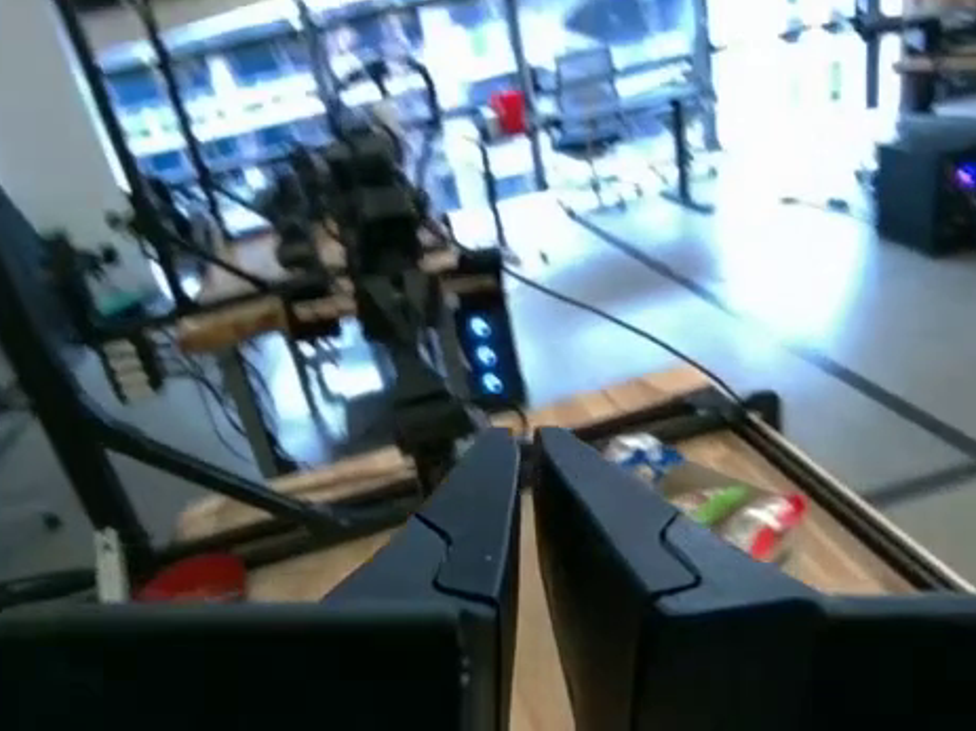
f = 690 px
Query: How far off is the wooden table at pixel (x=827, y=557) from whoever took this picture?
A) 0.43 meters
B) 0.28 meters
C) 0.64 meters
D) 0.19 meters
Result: C) 0.64 meters
